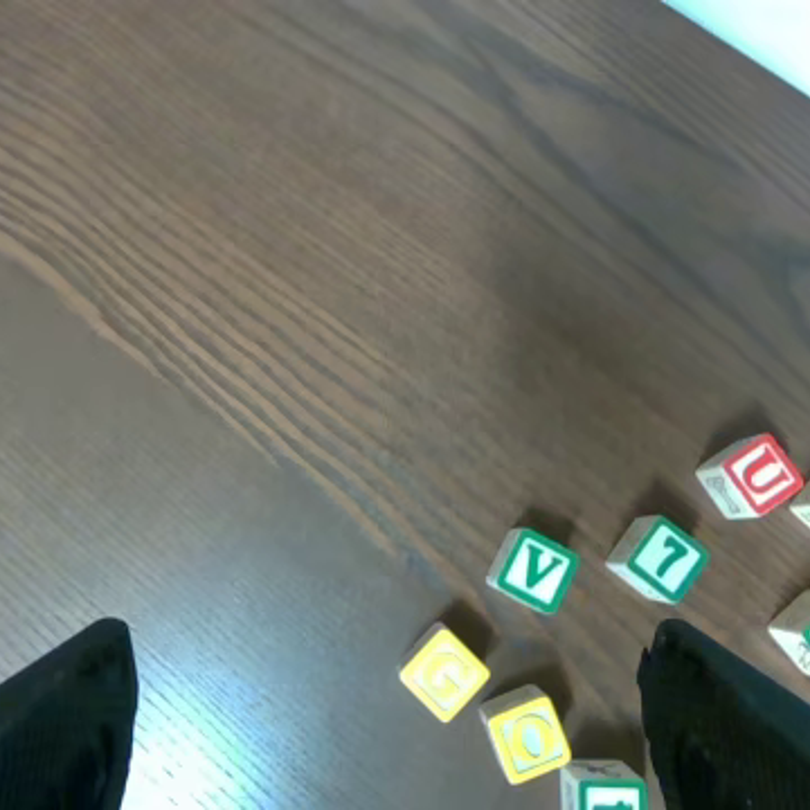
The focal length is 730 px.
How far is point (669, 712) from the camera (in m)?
0.088
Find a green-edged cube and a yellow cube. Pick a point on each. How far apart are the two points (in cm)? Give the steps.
Green-edged cube: pixel (536, 565), depth ~ 33.4 cm
Yellow cube: pixel (446, 673), depth ~ 32.6 cm
Offset across the image ~ 6.2 cm
Depth offset = 33.4 - 32.6 = 0.8 cm
Distance = sqrt(offset across the image**2 + depth offset**2) = sqrt(6.2**2 + 0.8**2) = 6.3 cm
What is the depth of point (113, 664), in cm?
8.9
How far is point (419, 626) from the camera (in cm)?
35.8
